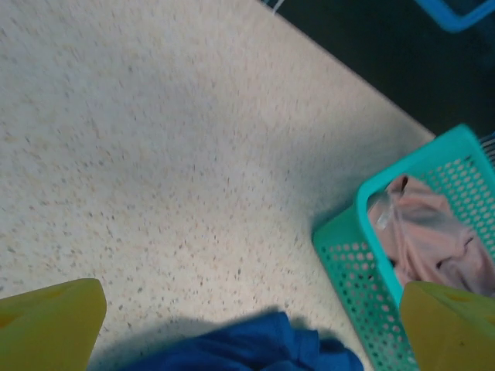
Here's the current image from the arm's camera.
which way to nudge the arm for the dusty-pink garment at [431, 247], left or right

Right.

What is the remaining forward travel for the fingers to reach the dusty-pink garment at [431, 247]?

25.1 centimeters.

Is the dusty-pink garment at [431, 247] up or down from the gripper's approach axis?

Down.

